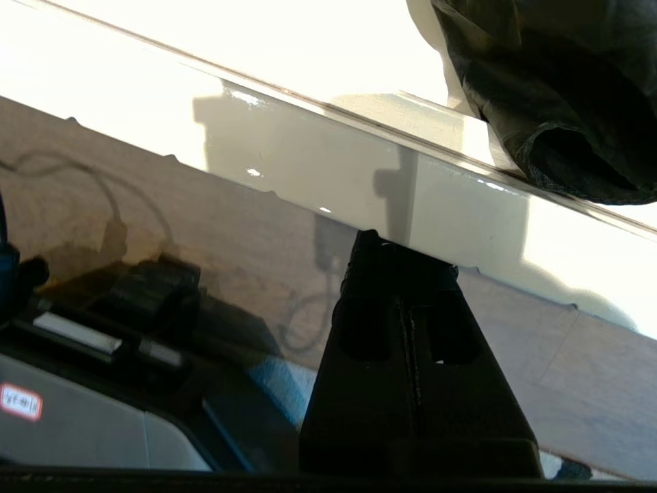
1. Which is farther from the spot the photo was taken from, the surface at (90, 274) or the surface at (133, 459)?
surface at (90, 274)
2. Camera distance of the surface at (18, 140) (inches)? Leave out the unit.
21.7
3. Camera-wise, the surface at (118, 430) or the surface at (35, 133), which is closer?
surface at (118, 430)
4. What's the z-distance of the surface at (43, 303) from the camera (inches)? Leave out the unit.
15.4
